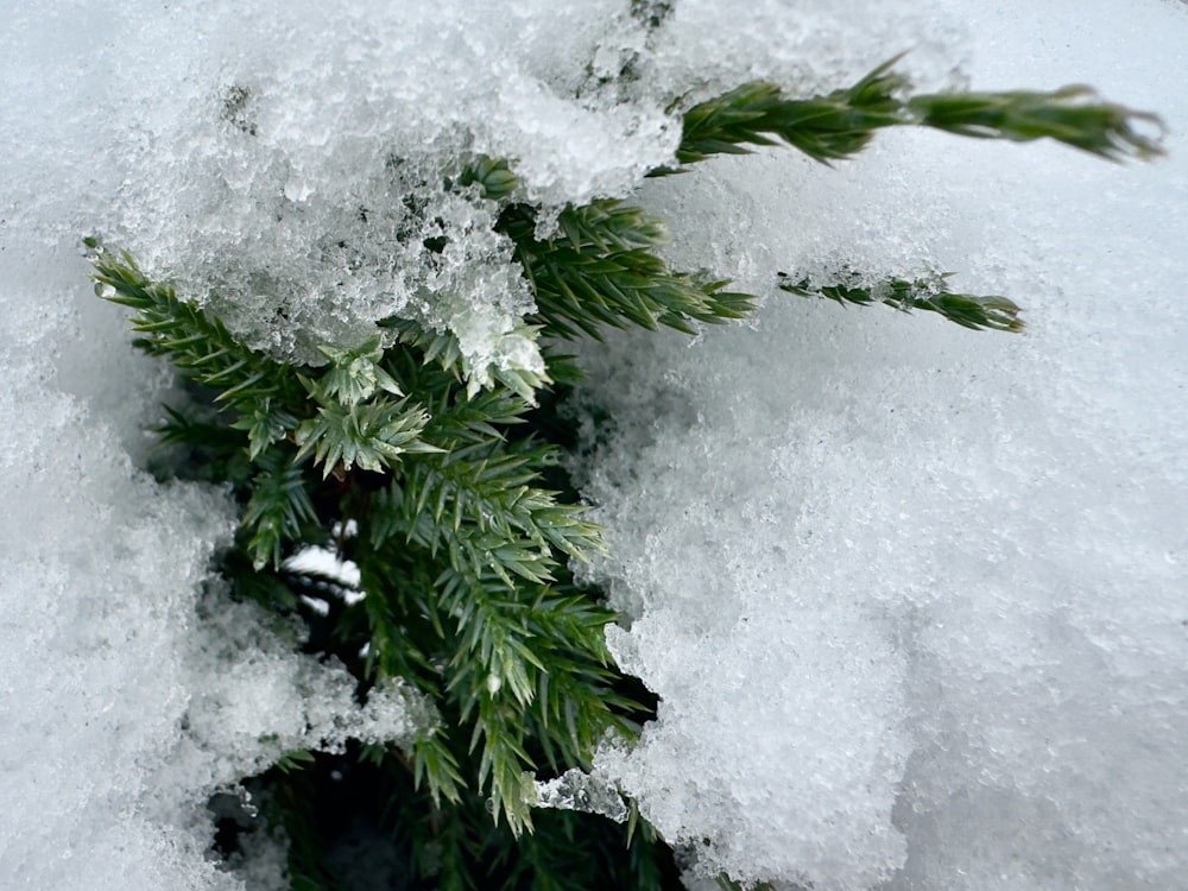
[request] Does the evergreen sprig near (889, 107) measure less than 0.9 inches from side to side? True or false?
[reply] True
